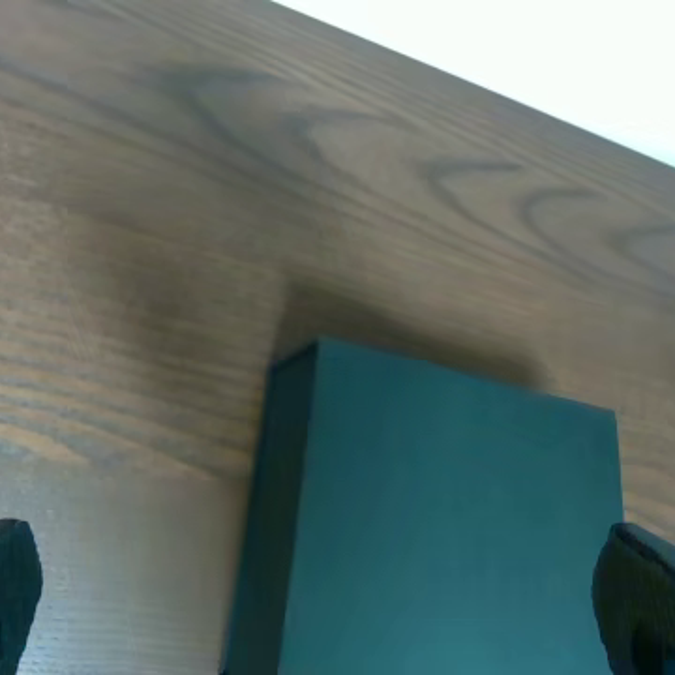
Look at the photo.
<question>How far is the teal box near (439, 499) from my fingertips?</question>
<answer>about 23.0 centimeters</answer>
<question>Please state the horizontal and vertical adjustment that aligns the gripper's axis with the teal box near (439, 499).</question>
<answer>right 6.5 centimeters; down 13.9 centimeters</answer>
